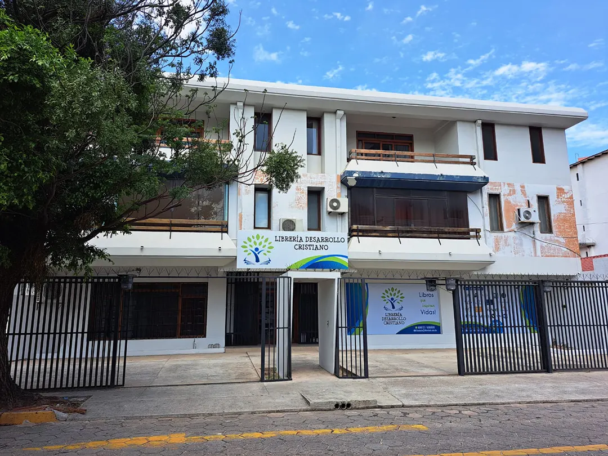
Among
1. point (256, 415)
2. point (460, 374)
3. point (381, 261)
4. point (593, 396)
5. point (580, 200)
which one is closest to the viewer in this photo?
point (256, 415)

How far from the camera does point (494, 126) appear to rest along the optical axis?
1830cm

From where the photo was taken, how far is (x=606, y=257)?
686 inches

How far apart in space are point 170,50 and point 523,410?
9681mm

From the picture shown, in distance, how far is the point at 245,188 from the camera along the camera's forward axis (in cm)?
1597

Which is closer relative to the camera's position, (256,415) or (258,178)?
(256,415)

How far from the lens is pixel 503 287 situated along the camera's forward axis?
11180 mm

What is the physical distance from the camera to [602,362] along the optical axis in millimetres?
11422

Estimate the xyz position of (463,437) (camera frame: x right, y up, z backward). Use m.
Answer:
(2.16, -2.85, -5.95)

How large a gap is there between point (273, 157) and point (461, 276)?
35.6ft

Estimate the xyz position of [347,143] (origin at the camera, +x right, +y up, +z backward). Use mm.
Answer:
(1802, 3544, -18328)

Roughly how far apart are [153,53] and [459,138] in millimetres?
12721

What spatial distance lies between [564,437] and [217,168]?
766cm

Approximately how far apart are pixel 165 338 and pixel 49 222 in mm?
8464

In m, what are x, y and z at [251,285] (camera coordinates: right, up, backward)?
(-2.02, -2.24, -17.02)

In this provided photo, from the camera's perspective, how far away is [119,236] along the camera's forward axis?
14188 millimetres

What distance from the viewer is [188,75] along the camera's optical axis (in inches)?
380

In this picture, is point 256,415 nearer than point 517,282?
Yes

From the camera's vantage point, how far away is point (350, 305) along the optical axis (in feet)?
50.1

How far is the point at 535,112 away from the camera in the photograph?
57.8ft

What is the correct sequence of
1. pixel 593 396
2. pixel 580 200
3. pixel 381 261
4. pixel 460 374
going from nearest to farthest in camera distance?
pixel 593 396 → pixel 460 374 → pixel 381 261 → pixel 580 200

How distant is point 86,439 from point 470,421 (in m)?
5.59

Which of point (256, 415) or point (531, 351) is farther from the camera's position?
point (531, 351)
